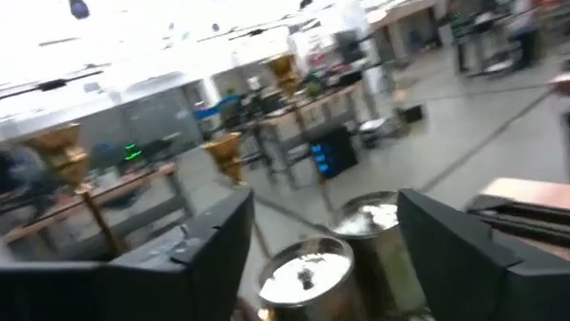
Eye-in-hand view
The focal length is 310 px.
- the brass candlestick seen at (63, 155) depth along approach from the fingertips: 9.1cm
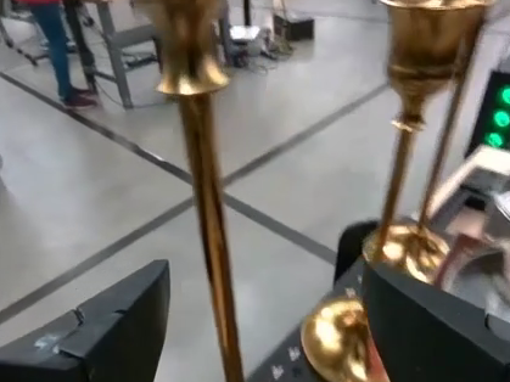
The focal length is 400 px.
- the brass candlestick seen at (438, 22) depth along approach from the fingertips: 4.0cm
